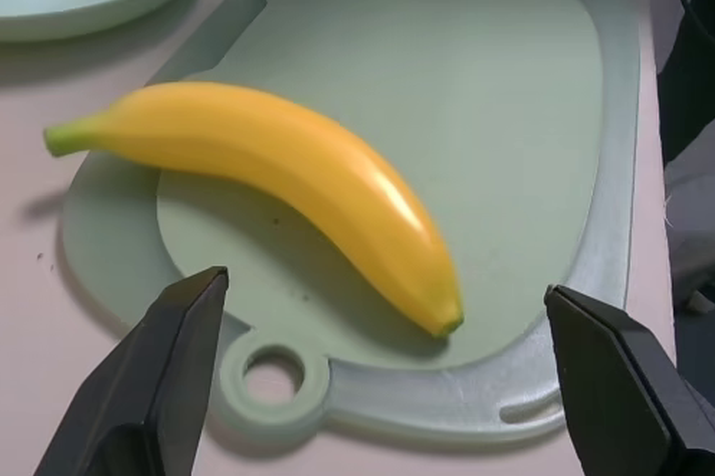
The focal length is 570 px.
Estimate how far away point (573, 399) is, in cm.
11.2
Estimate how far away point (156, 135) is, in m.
0.203
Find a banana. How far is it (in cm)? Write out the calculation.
Location: (248, 135)
Opposite edges: (118, 102), (451, 260)
Apparent size = √((451 − 118)² + (260 − 102)²) = 369 px
Actual size ≈ 13.1 cm
Distance from the camera = focal length × actual size / apparent size = 570 × 13.1 / 369 = 20.2 cm
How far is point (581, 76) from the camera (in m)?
0.281
